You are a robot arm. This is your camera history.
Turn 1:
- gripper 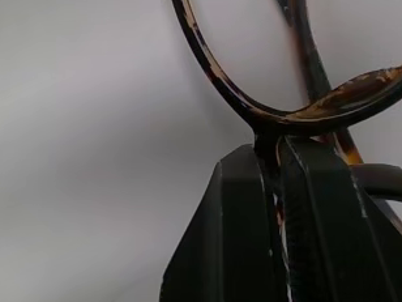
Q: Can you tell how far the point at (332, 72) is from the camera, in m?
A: 0.114
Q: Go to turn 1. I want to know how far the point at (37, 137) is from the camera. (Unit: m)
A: 0.110
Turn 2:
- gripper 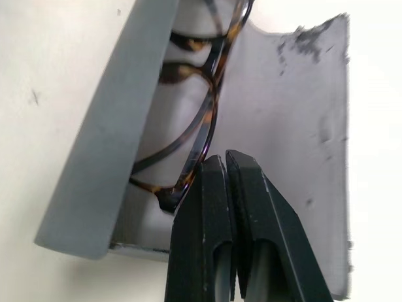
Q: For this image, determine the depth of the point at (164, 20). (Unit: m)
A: 0.094
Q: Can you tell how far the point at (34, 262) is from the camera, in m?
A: 0.085
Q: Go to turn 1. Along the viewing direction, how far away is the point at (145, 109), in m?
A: 0.111
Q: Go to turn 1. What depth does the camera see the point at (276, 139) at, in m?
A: 0.104
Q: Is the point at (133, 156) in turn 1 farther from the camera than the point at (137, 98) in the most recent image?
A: Yes
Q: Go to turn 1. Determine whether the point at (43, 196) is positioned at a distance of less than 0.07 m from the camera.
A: No
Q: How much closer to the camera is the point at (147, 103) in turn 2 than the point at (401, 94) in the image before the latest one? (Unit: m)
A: 0.022
